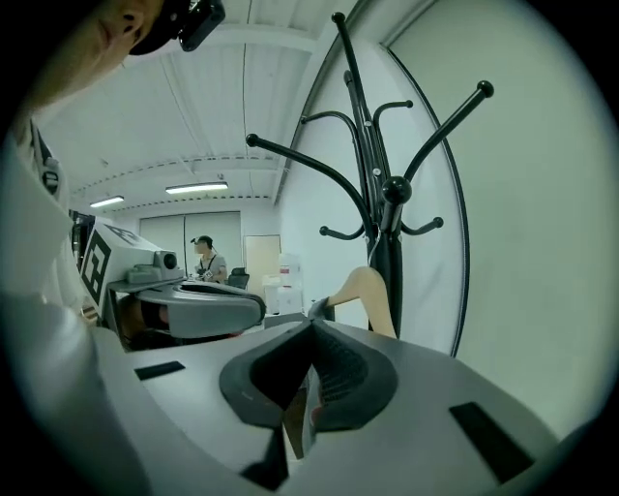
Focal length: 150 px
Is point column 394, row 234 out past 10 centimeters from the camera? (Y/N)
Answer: Y.
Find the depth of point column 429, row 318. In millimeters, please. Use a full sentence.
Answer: The distance between the lens and point column 429, row 318 is 341 millimeters.
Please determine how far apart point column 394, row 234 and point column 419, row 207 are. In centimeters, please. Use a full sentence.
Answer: Between point column 394, row 234 and point column 419, row 207, the distance is 30.9 centimeters.
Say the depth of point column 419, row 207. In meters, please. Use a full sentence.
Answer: In camera coordinates, point column 419, row 207 has a depth of 0.382 meters.
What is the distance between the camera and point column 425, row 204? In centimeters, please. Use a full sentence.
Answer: From where the picture was taken, point column 425, row 204 is about 36.1 centimeters away.
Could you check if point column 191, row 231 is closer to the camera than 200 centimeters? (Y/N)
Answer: N.
